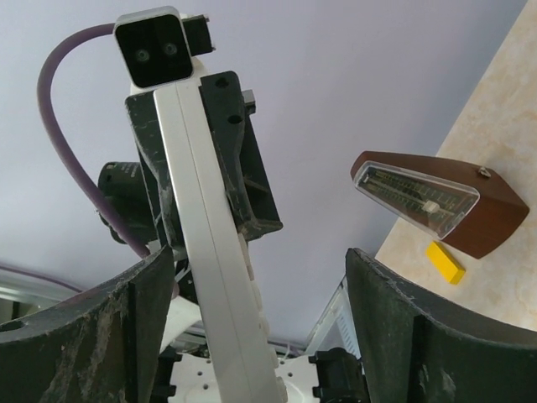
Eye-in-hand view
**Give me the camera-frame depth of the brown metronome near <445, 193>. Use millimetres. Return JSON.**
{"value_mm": 431}

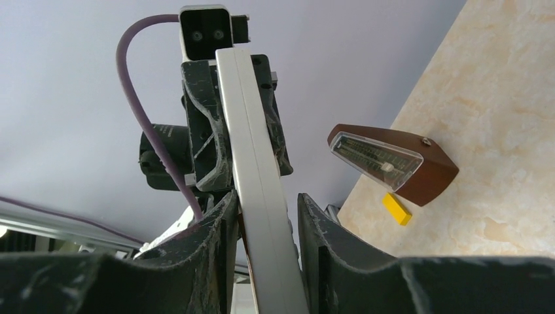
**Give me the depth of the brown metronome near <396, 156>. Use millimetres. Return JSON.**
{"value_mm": 447}

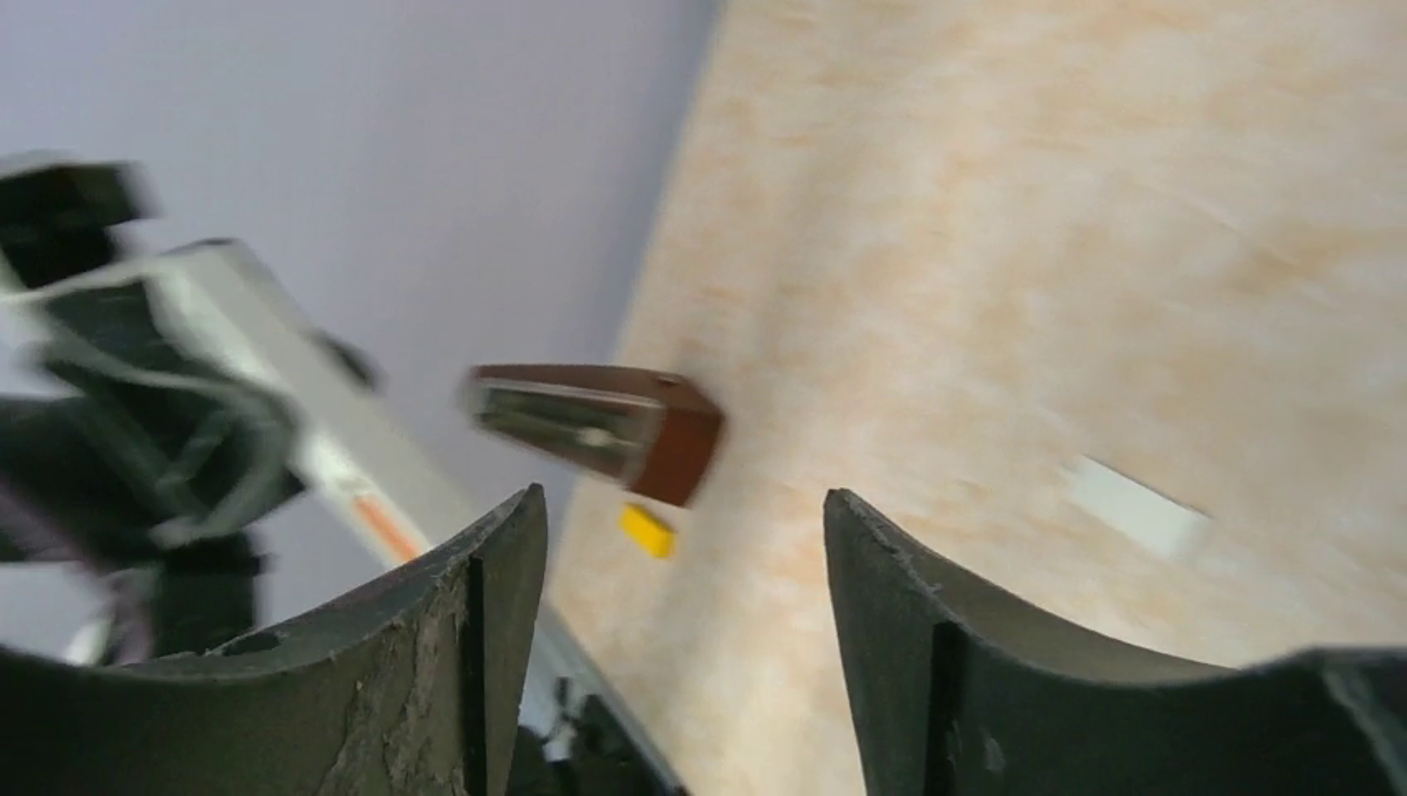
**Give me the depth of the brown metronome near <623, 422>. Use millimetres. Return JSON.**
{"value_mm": 568}

